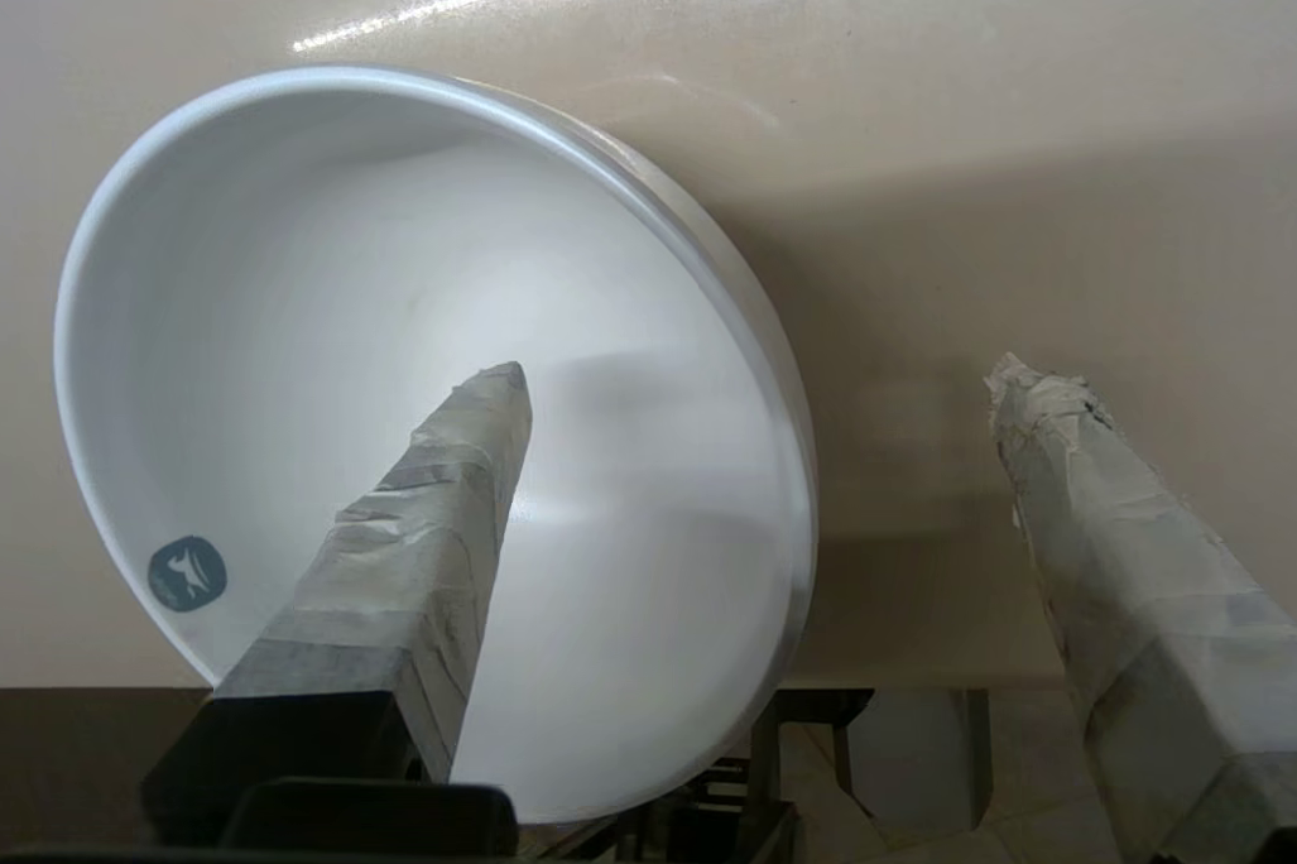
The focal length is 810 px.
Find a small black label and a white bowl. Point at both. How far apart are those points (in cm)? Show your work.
Small black label: pixel (185, 566), depth ~ 13.4 cm
White bowl: pixel (364, 231), depth ~ 12.5 cm
Gap across the image ~ 6.3 cm
Depth gap = 13.4 - 12.5 = 0.9 cm
Total distance = sqrt(gap across the image**2 + depth gap**2) = sqrt(6.3**2 + 0.9**2) = 6.4 cm
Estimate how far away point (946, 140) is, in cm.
13.0
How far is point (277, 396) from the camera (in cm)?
13.2
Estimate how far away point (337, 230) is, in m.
0.123
